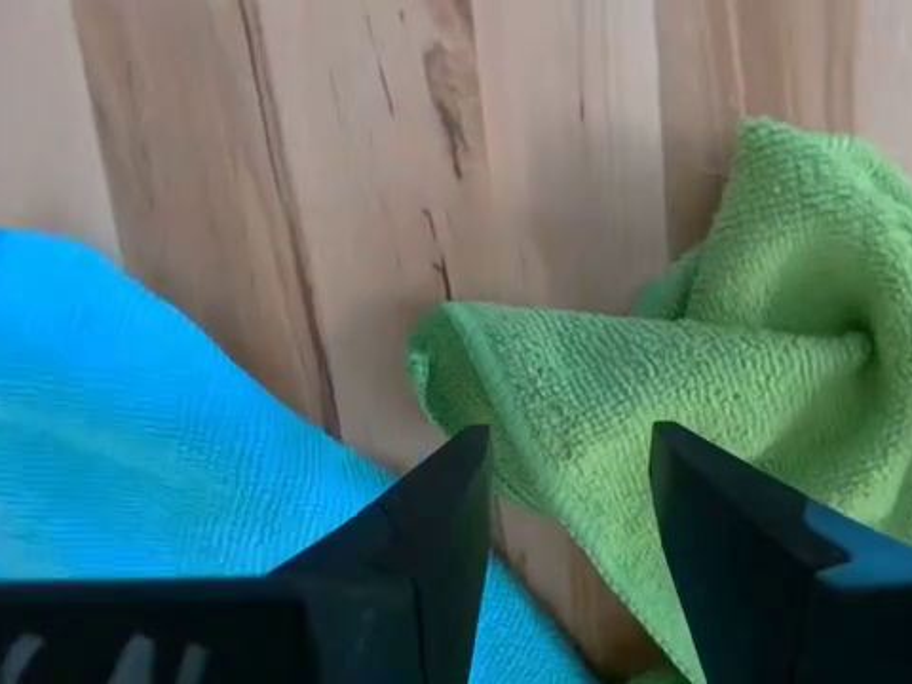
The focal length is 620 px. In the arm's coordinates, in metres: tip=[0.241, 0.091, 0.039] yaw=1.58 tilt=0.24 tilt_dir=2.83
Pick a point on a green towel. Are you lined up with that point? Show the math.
Green towel: pixel (757, 361)
Spot straight below the gripper: (561, 420)
Error right in the picture ≈ 0.043 m
Error up in the picture ≈ 0.012 m
Picture right, in the arm's axes = (cos(yaw), sin(yaw)) = (cos(1.58), sin(1.58)) = (-0.009, 1.000)
Picture up, in the arm's axes = (-sin(yaw), cos(yaw)) = (-1.000, -0.009)
Move = error right × picture right + error up × picture up = 0.043 × (-0.009, 1.000) + 0.012 × (-1.000, -0.009) = (-0.012, 0.043) m
New position = tip + move = (0.241, 0.091) + (-0.012, 0.043) = (0.229, 0.134) m
Length of the move = √((-0.012)² + 0.043²) = 0.045 m
Lined up (within 0.02 m)? 0.045 ≥ 0.02, so no
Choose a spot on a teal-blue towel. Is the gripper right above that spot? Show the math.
Teal-blue towel: pixel (109, 418)
Spot straight below the gripper: (561, 420)
Error right in the picture ≈ -0.095 m
Error up in the picture ≈ -0.001 m
Picture right, in the arm's axes = (cos(yaw), sin(yaw)) = (cos(1.58), sin(1.58)) = (-0.009, 1.000)
Picture up, in the arm's axes = (-sin(yaw), cos(yaw)) = (-1.000, -0.009)
Move = error right × picture right + error up × picture up = -0.095 × (-0.009, 1.000) + (-0.001) × (-1.000, -0.009) = (0.002, -0.095) m
New position = tip + move = (0.241, 0.091) + (0.002, -0.095) = (0.243, -0.004) m
Length of the move = √(0.002² + (-0.095)²) = 0.095 m
Lined up (within 0.02 m)? 0.095 ≥ 0.02, so no
